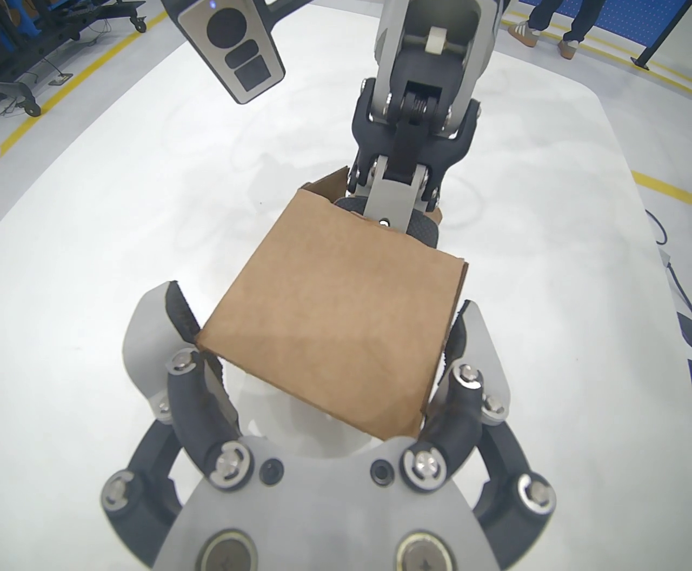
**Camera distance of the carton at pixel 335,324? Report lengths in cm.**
It's about 9.2cm away.

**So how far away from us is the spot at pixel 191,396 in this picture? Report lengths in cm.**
7.0cm from the camera.

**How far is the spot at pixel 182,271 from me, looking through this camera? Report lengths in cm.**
I'd estimate 18.5cm.

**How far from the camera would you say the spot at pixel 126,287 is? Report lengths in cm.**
Approximately 17.6cm.

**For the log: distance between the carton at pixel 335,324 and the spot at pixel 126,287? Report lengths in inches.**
I get 6.6in.

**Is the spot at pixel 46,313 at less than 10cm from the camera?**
No.

